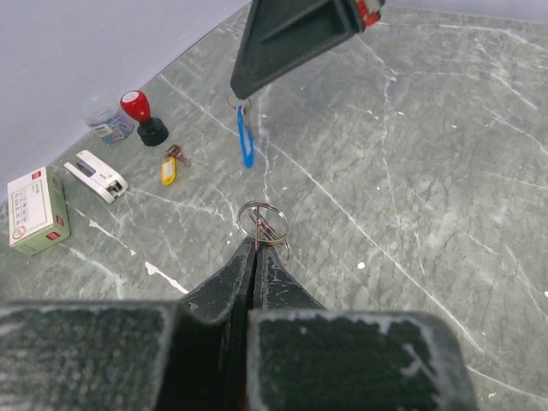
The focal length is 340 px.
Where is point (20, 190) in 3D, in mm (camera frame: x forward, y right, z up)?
(436, -332, 23)

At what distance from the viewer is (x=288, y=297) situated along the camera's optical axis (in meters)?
0.08

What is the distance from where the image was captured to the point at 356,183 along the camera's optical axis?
0.39 m

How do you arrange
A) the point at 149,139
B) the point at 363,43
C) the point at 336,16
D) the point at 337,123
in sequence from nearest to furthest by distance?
the point at 336,16
the point at 337,123
the point at 149,139
the point at 363,43

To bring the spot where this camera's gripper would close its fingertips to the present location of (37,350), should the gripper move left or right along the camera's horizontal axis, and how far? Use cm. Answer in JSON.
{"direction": "left", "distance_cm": 2.4}

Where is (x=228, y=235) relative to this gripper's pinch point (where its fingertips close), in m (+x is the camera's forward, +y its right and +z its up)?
(0.232, -0.052, -0.013)

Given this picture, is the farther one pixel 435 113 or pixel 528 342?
pixel 435 113

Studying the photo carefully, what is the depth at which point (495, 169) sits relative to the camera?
0.37m

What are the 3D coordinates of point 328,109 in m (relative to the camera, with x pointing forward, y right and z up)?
(0.472, 0.078, 0.139)

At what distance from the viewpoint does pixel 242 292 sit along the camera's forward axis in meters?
0.09

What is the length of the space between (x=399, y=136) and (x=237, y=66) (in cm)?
27.6

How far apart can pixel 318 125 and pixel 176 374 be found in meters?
0.44

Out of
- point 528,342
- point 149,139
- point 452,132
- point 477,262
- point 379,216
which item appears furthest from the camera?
point 149,139

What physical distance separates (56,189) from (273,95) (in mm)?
337

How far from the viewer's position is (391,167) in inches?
15.48

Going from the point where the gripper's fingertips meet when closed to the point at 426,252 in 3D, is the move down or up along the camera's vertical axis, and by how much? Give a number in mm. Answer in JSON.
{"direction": "down", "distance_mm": 25}

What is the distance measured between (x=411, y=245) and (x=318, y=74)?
318 mm

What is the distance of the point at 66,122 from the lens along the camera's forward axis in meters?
0.54

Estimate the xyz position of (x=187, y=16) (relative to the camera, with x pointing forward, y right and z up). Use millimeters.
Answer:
(640, -164, 368)

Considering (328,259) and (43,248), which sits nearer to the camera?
(328,259)

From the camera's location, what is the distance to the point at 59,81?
20.09 inches

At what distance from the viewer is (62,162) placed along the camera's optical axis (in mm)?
517

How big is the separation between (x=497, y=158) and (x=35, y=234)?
542 mm

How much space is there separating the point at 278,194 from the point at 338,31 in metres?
0.23

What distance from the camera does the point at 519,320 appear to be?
278 millimetres

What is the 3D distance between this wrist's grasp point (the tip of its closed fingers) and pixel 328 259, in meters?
0.20
